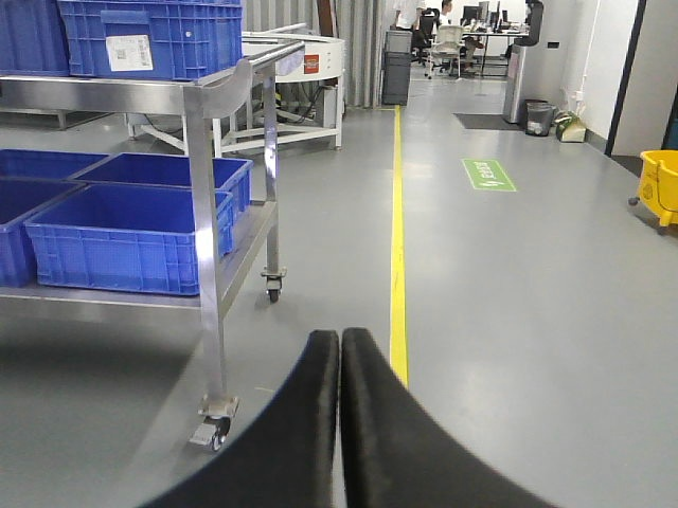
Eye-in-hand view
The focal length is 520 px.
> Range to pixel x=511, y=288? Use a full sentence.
The z-distance from the camera to pixel x=511, y=288 is 85.6 in.
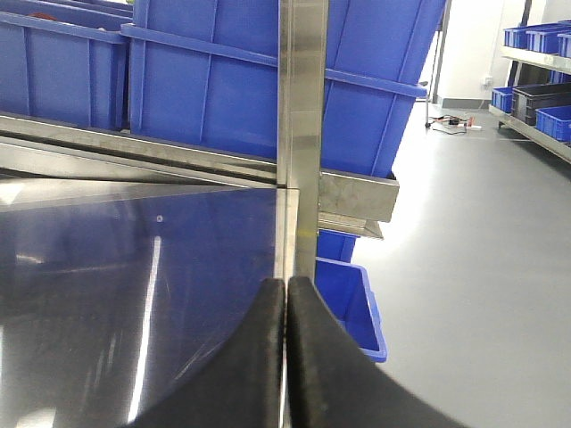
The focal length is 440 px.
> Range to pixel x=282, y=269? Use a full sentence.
The z-distance from the camera to pixel x=282, y=269 is 17.8 in.
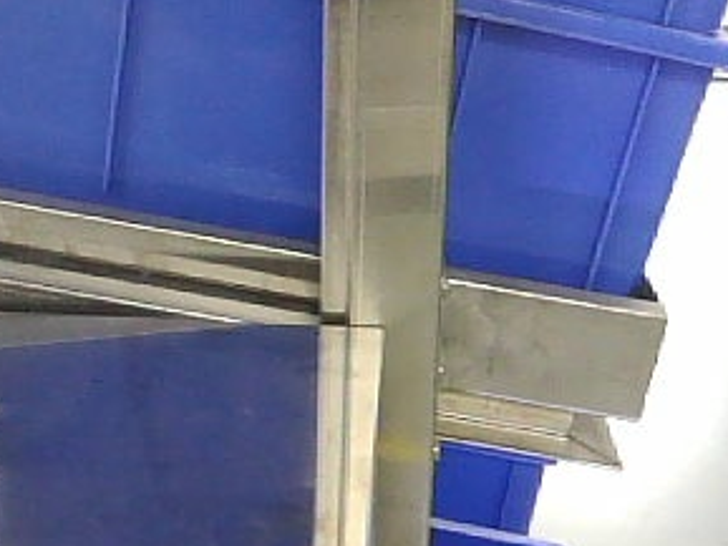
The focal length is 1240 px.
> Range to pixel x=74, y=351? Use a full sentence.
The z-distance from the camera to pixel x=74, y=351 is 24.3 in.
